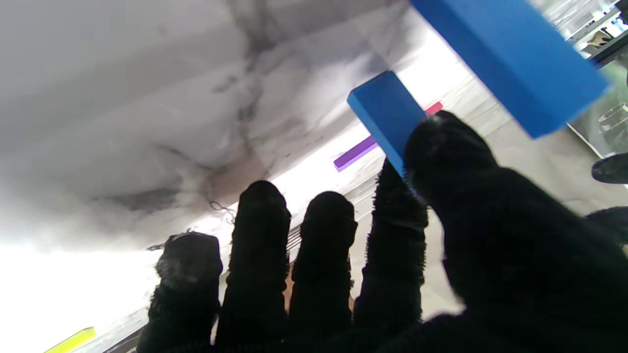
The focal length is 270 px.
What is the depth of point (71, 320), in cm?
14.2
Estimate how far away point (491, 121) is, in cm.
85.9
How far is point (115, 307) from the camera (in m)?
0.182
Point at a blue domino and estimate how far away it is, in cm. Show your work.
Pixel: (384, 106)
Edge pixels: (372, 136), (417, 104)
Apparent size = √((417 - 372)² + (136 - 104)²) = 55 px
Actual size ≈ 2.1 cm
Distance from the camera = focal length · actual size / apparent size = 270 · 2.1 / 55 = 10.3 cm
